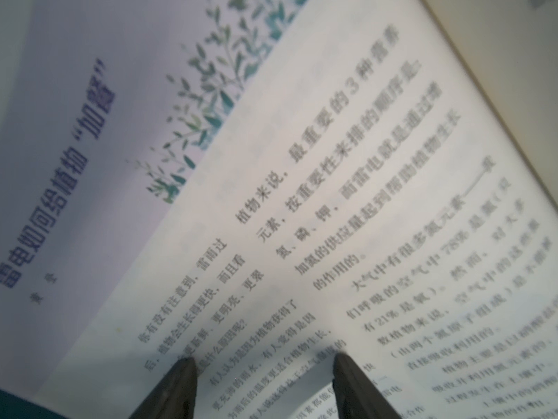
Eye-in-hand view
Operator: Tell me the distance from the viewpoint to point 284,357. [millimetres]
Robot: 92mm.
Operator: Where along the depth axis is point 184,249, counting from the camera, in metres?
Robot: 0.076m.
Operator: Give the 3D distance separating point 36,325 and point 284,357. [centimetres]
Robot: 9.4cm.
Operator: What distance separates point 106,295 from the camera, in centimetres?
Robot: 7.9cm.
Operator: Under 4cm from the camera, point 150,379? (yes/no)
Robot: No.
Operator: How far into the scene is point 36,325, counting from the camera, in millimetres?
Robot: 80mm.
